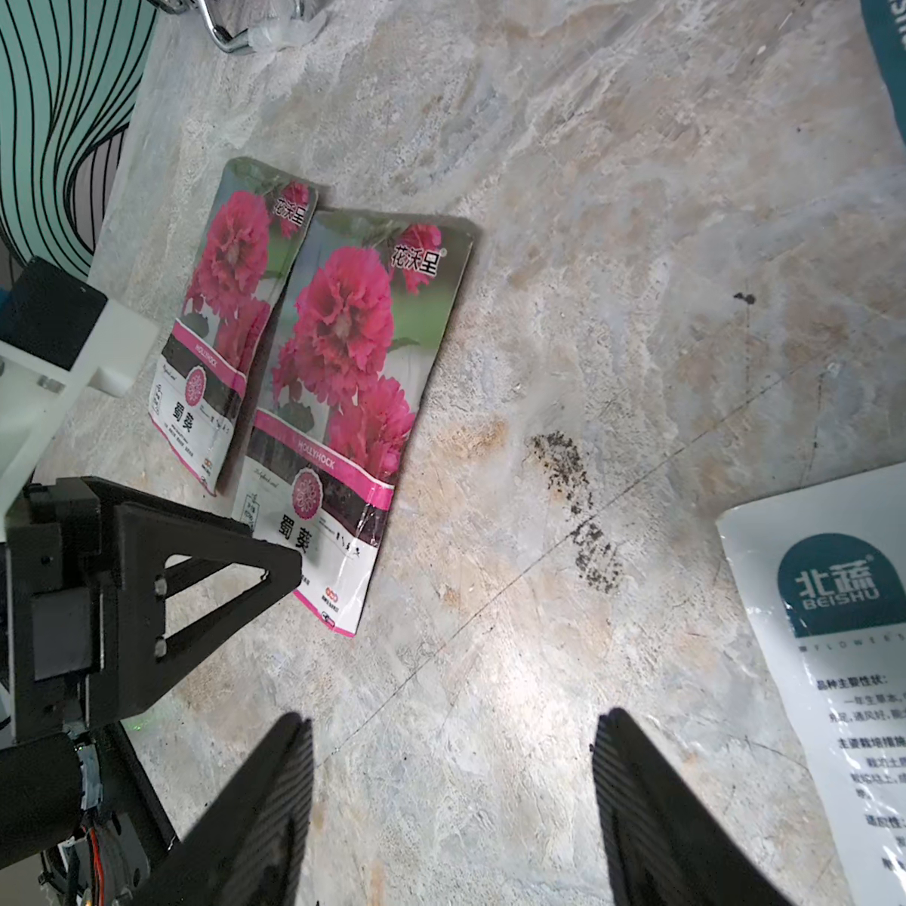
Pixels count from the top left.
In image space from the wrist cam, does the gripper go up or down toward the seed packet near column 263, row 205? In the picture, up.
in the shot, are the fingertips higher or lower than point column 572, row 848 In the shot, the fingertips appear higher than point column 572, row 848.
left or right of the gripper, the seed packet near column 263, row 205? Left, as far as I can tell.
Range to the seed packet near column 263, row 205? That's 29.5 centimetres.
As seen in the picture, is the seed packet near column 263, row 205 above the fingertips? Yes.
